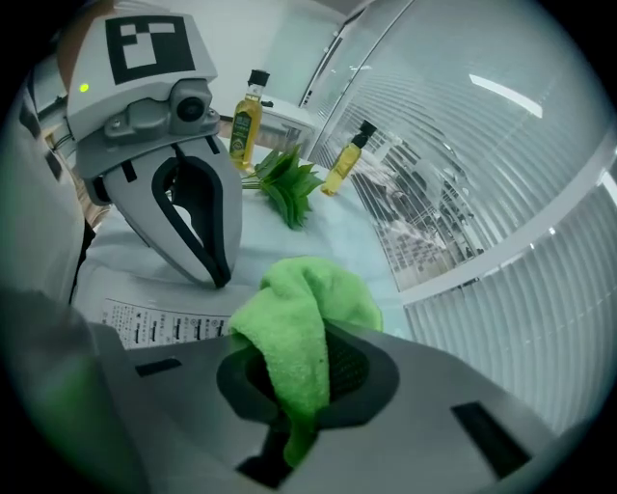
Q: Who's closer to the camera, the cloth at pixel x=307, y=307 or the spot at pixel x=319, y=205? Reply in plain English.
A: Between the cloth at pixel x=307, y=307 and the spot at pixel x=319, y=205, the lens is nearest to the cloth at pixel x=307, y=307.
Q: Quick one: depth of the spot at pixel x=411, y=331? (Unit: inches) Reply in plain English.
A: The spot at pixel x=411, y=331 lies at roughly 10.8 inches from the camera.
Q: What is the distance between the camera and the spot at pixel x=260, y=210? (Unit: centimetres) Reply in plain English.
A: Seen from the camera, the spot at pixel x=260, y=210 lies at a depth of 26.2 centimetres.
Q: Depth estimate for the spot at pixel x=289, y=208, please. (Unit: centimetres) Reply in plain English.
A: The spot at pixel x=289, y=208 is at a depth of 25.0 centimetres.
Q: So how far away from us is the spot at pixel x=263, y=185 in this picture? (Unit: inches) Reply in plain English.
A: In camera coordinates, the spot at pixel x=263, y=185 has a depth of 9.8 inches.
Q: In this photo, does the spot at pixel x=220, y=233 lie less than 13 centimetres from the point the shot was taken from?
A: yep
